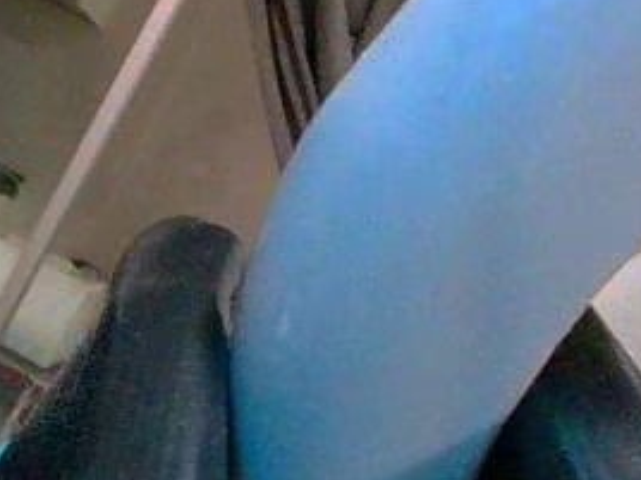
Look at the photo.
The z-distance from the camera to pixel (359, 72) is 6.5 centimetres.
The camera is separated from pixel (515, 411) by 7.0 centimetres.
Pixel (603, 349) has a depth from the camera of 7.4 centimetres.
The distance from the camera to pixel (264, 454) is 6.9 centimetres.
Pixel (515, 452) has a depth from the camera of 6.8 centimetres.
